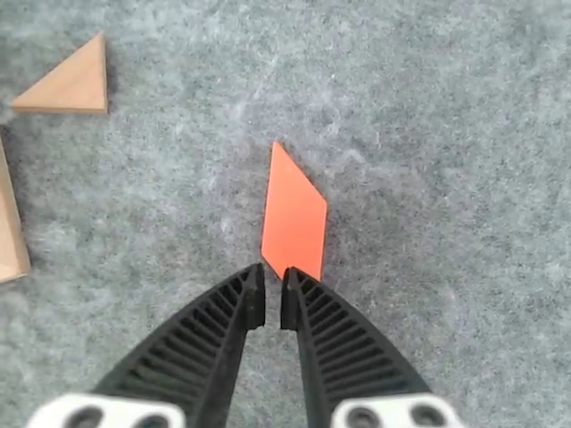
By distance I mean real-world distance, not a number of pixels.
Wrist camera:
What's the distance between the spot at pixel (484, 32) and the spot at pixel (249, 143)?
Approximately 0.129 m
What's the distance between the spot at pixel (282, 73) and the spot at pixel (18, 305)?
Approximately 0.146 m
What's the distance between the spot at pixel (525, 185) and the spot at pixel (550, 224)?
Approximately 0.021 m
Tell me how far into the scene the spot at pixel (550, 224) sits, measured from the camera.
Approximately 0.189 m
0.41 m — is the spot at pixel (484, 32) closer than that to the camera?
Yes
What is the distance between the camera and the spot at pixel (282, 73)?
Approximately 0.184 m
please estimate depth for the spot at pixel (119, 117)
Approximately 0.174 m
